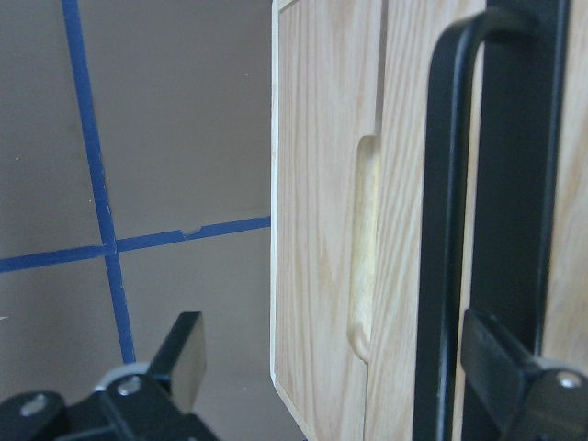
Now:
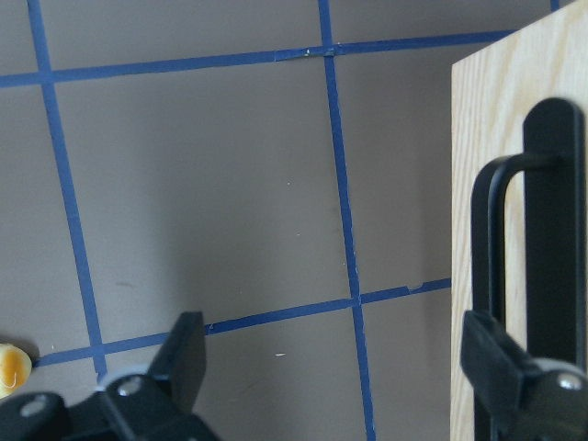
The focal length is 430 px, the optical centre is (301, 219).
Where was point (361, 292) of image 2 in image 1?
[117, 237]
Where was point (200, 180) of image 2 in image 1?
out of view
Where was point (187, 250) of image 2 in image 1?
out of view
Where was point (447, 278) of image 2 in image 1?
[233, 222]
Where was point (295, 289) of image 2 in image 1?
[17, 233]
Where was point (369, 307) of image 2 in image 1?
[130, 255]
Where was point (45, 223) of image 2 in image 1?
out of view
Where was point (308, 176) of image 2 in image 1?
[29, 78]
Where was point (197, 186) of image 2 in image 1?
out of view
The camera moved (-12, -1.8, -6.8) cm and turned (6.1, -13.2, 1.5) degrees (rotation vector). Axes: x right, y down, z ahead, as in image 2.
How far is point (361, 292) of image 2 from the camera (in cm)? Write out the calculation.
In image 1: (117, 237)
Lens distortion: small
With the camera's turn undone = (117, 237) rotated by (-6.1, 13.2, -1.5) degrees = (225, 284)
Shift in x = 225 - 361 = -136 px
Pixels from centre = 225 - 301 = -76 px
Depth = (focal length · move right - pixels from centre · move ahead) / shift = (430 · (-12) - (-76) · (-6.8)) / (-136) = (-5160 - 516.8) / (-136) = -5676.8 / (-136) = 41.7 cm
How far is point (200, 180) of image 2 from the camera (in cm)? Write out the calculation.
In image 1: out of view, so can't triangulate
Depth ≈ 38.2 cm
